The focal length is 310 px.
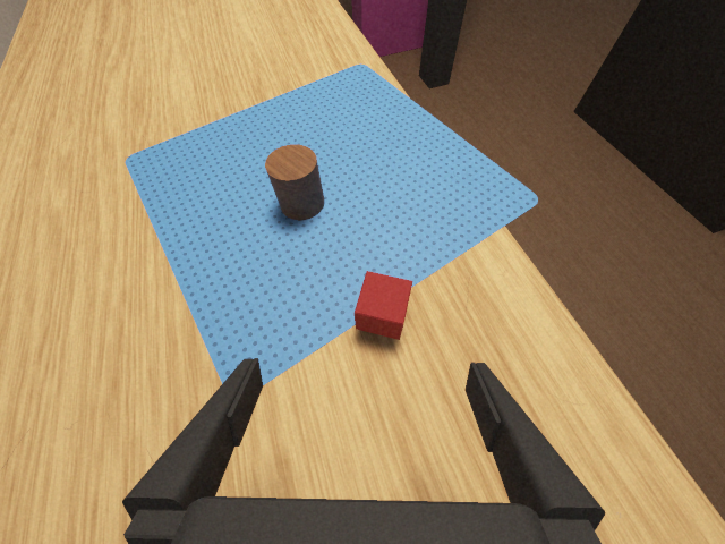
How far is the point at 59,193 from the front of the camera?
1.069 feet

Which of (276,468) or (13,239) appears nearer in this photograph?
(276,468)

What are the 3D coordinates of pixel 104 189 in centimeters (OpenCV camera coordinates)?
(-27.1, -8.6, 32.7)

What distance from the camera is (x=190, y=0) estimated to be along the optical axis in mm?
548

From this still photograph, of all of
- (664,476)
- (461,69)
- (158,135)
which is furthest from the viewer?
(461,69)

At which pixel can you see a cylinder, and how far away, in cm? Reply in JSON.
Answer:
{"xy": [296, 181], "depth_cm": 25.7}

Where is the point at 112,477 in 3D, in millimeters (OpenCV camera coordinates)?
(-161, 133, 200)

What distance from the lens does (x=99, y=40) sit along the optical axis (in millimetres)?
485

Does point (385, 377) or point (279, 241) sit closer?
point (385, 377)

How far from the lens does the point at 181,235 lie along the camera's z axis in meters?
0.29

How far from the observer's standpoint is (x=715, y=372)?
0.79 meters

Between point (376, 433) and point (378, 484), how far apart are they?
0.03m

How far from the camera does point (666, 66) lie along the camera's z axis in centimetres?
97.6

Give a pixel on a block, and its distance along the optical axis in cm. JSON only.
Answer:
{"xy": [382, 305], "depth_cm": 21.6}

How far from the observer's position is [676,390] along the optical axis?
2.538 feet

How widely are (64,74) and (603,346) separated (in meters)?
1.23

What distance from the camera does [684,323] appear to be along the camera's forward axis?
2.810 ft

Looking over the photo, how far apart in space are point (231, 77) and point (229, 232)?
26.9cm

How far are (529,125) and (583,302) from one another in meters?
0.80
